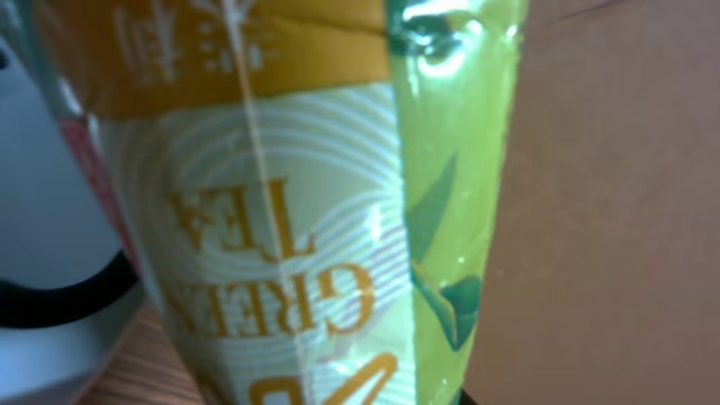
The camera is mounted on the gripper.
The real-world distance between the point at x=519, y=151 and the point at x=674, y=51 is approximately 8.0 cm.
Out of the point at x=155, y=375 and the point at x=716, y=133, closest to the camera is the point at x=155, y=375.
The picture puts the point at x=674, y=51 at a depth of 15.9 cm.
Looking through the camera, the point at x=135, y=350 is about 13.5 cm away.
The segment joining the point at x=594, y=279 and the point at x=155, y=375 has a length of 32.6 cm.
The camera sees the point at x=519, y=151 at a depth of 21.6 cm.
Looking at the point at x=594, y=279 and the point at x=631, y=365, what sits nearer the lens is the point at x=594, y=279.
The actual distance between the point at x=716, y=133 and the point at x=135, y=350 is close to 28.6 cm.
